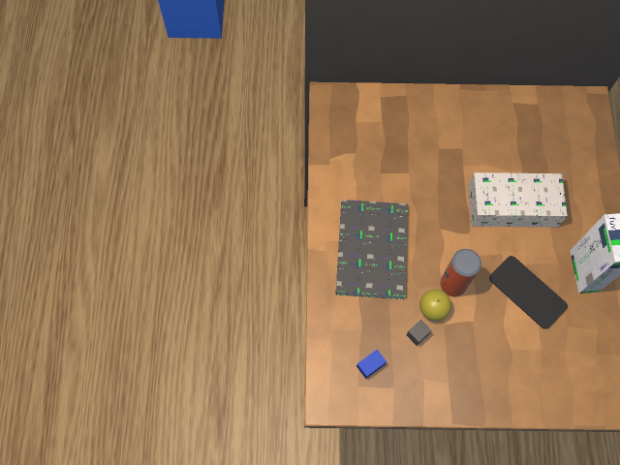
**Question:** how much deeper in the frame is the spot at pixel x=293, y=261 than the can located at x=460, y=272
Give it in feet. No need to be exact. Reply in plain English.
**Answer:** Around 3 ft, I think.

**Question:** Range to the block located at x=418, y=332? Give it in feet. No need to be exact. Reply in plain English.
**Answer:** Around 5 ft.

**Question:** So how far away from us is the phone located at x=528, y=292 in this picture? Give it in feet. No need to be exact. Reply in plain English.
**Answer:** The phone located at x=528, y=292 sits about 5 ft away.

